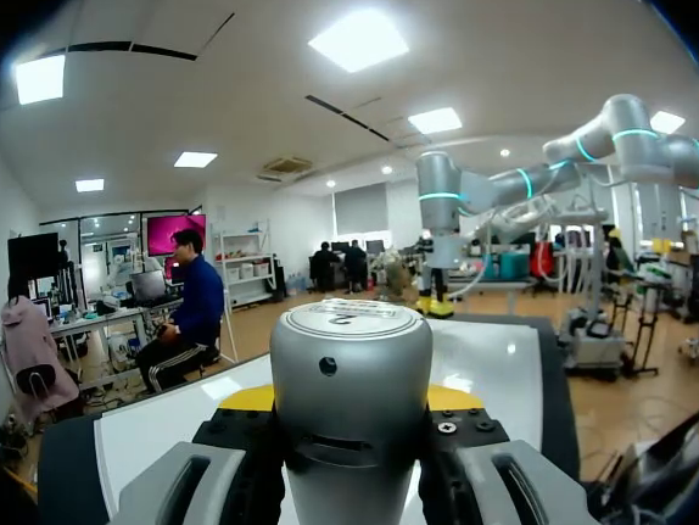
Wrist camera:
Between the surface at (249,87) and the probe seen at (350,366), the greater distance from the camera belongs to the surface at (249,87).
In this photo, of the surface at (569,261) and the surface at (217,268), the one closer to the camera is the surface at (569,261).
Going straight from the surface at (518,284) to the probe seen at (350,366) covers 5 ft.
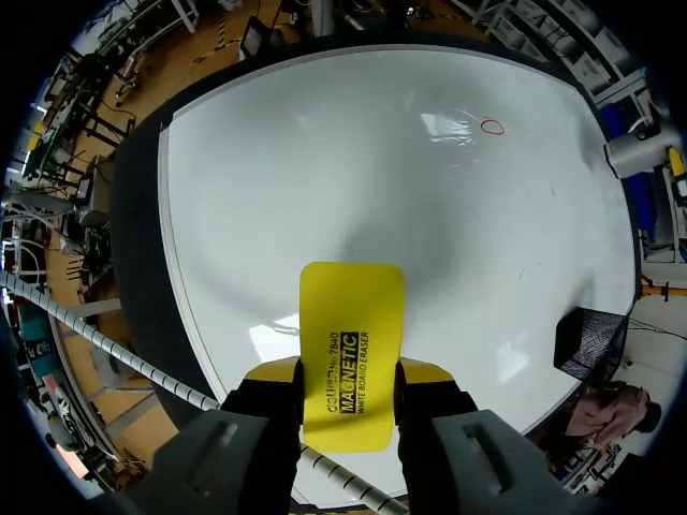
Between the eraser seen at (351,348) and the surface at (173,291), the greater distance from the camera belongs to the surface at (173,291).
In this photo, of the surface at (344,71) and the surface at (348,342), the one closer to the camera is the surface at (348,342).
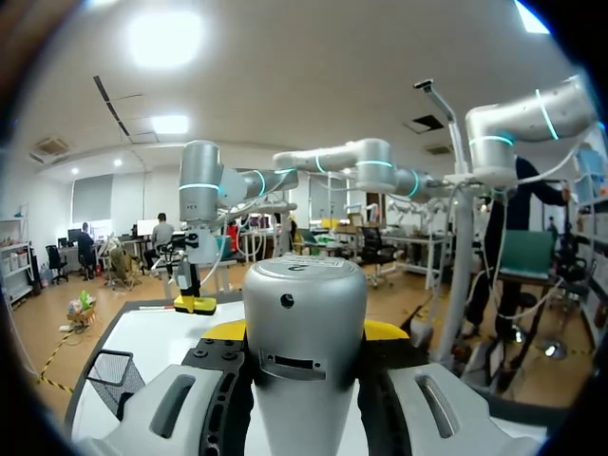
Between the surface at (295,395) and the surface at (364,106), the greater distance from the camera belongs to the surface at (364,106).
In this photo, of the probe seen at (304,332) and the surface at (446,307), the one closer to the camera is the probe seen at (304,332).
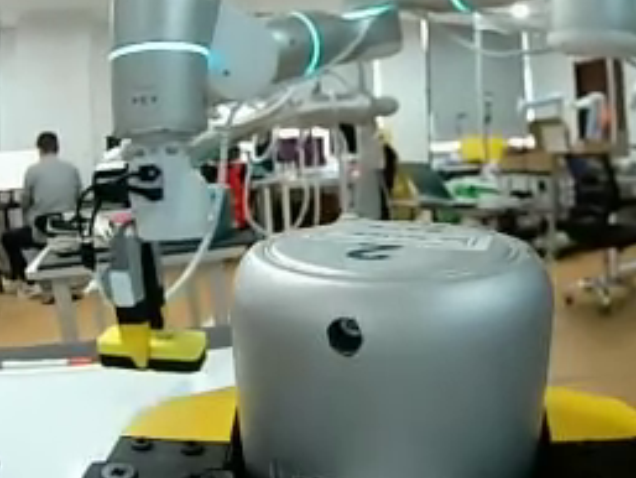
Between the surface at (493,466) and the surface at (270,194), the greater distance from the camera belongs to the surface at (270,194).
In this photo, of the surface at (367,112) and the surface at (558,424), the one closer to the camera is the surface at (558,424).
